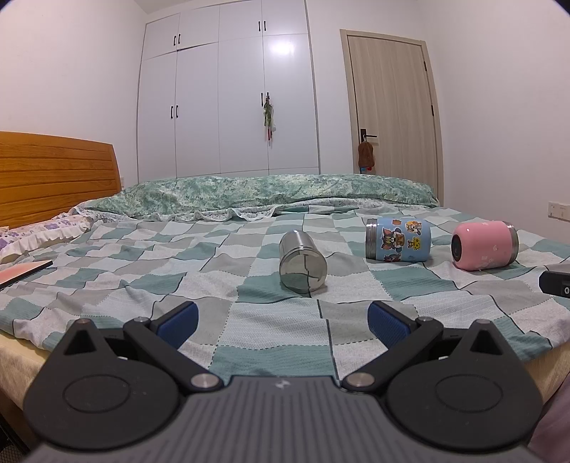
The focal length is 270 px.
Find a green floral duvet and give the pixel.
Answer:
(267,194)

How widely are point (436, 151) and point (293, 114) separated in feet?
4.620

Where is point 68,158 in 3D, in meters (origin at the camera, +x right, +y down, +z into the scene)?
(-1.385, -0.510, 1.237)

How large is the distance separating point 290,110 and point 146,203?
153.4cm

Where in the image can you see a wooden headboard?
(53, 175)

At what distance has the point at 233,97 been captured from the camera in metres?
2.122

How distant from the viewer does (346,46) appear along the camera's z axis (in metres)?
1.990

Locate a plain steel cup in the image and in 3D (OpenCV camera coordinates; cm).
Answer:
(302, 260), at (2.5, 3.0, 34.9)

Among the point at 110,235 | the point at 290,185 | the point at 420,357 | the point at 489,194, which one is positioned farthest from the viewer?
the point at 489,194

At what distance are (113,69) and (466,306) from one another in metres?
2.699

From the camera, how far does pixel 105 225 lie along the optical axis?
2.903ft

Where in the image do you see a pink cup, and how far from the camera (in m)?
[484,245], 0.338 m

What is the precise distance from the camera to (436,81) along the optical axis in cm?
199.6

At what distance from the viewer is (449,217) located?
2.565 feet

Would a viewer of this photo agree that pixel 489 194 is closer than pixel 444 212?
No

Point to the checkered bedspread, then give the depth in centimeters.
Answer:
(249, 320), 26.6 centimeters

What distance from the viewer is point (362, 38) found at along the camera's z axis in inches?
77.27

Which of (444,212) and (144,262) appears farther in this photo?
(444,212)

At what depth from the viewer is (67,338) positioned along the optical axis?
0.218 feet

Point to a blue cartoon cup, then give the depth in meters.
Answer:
[399,239], 0.420 meters

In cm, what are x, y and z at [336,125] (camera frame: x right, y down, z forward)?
(45.6, -98.4, 215.8)

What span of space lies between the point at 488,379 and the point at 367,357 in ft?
0.521

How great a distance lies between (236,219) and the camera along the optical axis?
3.338 feet
